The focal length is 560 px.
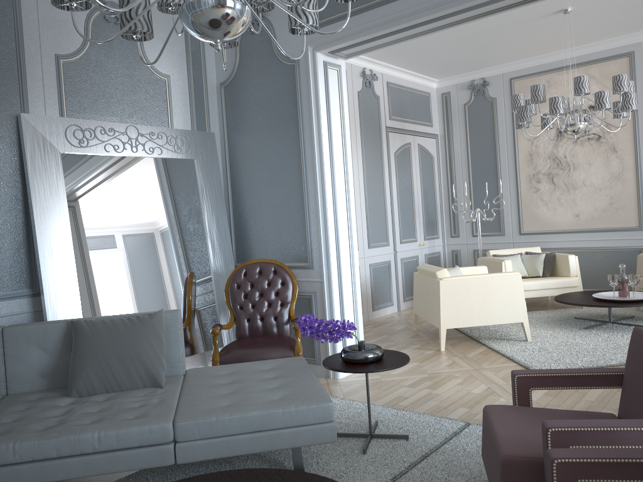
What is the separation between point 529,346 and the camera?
4219 millimetres

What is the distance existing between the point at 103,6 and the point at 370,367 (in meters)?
1.76

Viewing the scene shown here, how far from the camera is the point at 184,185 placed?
13.0 feet

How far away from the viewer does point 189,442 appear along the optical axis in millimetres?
2027

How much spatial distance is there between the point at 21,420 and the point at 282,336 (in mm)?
1740

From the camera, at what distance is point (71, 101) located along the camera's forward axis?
3435 mm

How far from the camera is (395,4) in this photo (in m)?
3.28

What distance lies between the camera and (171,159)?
12.8 ft

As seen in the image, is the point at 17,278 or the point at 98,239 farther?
the point at 98,239

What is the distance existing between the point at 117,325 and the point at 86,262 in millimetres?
944

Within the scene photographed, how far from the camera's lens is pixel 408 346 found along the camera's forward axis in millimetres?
4531

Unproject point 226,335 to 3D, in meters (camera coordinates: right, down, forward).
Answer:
(-0.69, 0.75, 4.01)

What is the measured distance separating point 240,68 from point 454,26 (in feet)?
5.30

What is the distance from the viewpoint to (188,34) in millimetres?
4129

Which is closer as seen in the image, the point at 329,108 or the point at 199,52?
the point at 329,108

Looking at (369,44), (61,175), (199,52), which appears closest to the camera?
(61,175)

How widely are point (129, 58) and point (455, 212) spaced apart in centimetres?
408

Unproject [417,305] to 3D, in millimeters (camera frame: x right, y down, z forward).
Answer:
(857, 668, 4981)

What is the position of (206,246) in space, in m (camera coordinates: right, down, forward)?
(-0.83, 0.11, 4.02)

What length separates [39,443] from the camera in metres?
1.93

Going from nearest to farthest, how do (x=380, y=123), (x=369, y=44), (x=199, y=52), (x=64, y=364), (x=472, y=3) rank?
1. (x=64, y=364)
2. (x=472, y=3)
3. (x=369, y=44)
4. (x=199, y=52)
5. (x=380, y=123)

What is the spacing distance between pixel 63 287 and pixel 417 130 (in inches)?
184
